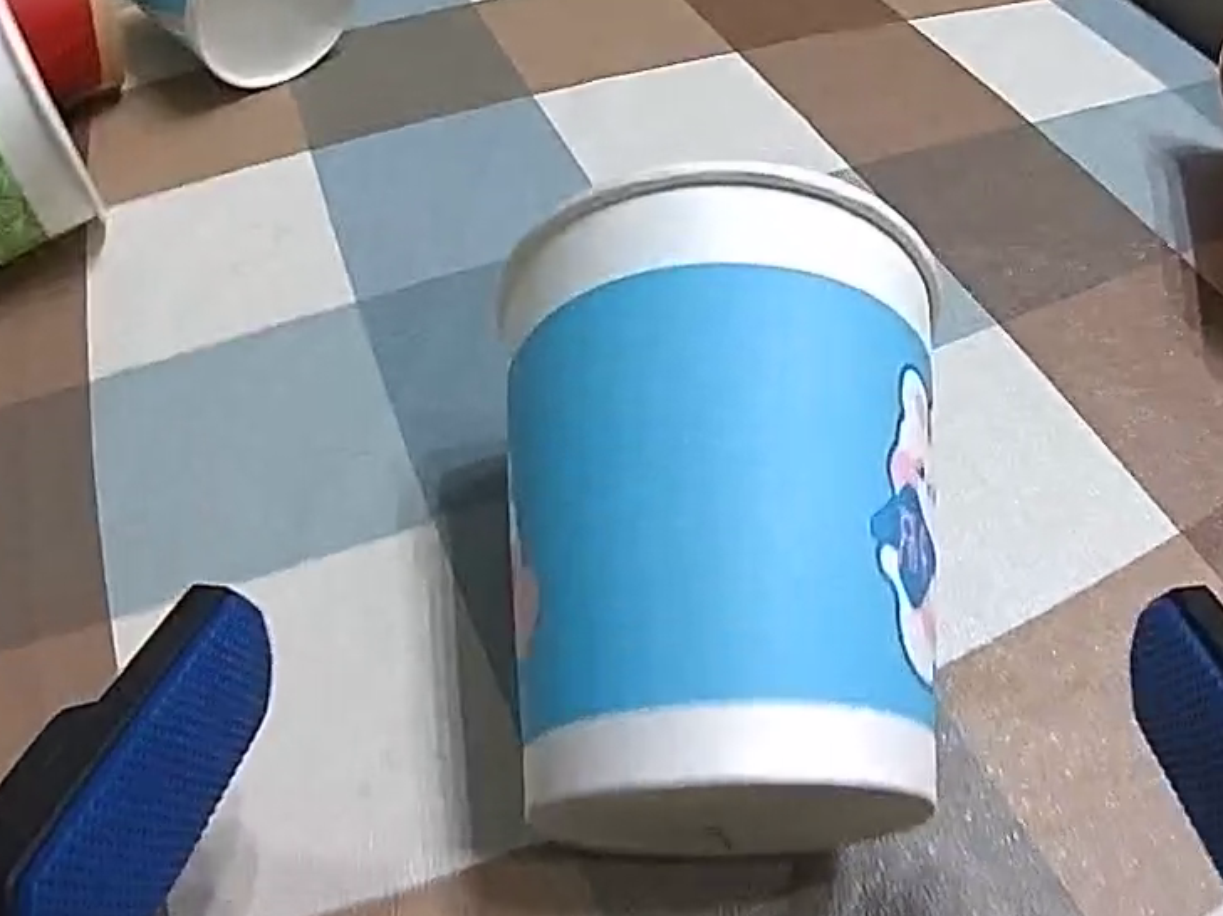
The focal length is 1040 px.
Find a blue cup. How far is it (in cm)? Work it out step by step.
Pixel: (722, 338)
Endpoints: (513, 513), (932, 507)
Apparent size = √((932 − 513)² + (513 − 507)²) = 419 px
Physical size ≈ 5.5 cm
Distance = focal length × physical size / apparent size = 1040 × 5.5 / 419 = 13.7 cm
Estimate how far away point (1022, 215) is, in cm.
25.7
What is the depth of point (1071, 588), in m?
0.178
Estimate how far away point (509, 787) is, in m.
0.147
